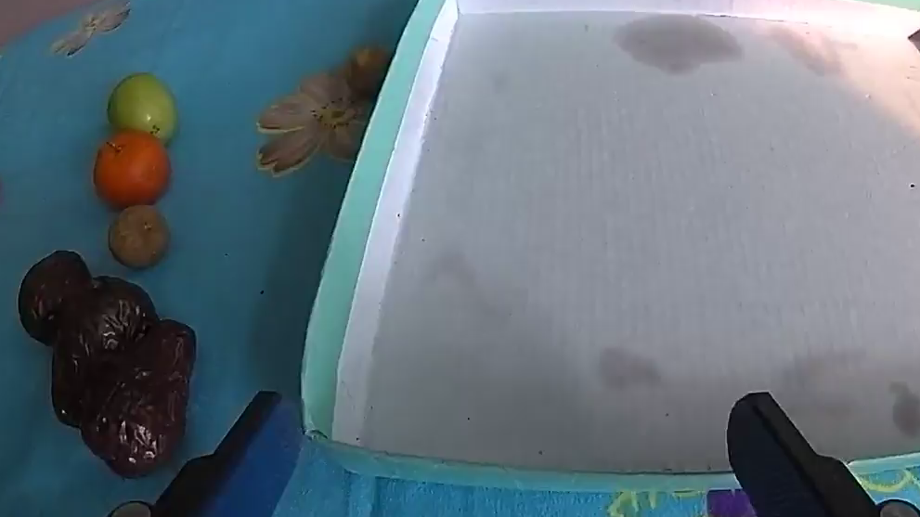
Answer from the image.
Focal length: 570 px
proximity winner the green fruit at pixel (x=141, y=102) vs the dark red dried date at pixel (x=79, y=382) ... The dark red dried date
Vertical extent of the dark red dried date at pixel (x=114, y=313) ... 4.2 cm
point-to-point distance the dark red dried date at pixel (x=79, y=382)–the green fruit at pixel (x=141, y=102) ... 16.6 cm
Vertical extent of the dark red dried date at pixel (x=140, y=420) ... 3.2 cm
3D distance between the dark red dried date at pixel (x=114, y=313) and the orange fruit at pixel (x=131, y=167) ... 9.2 cm
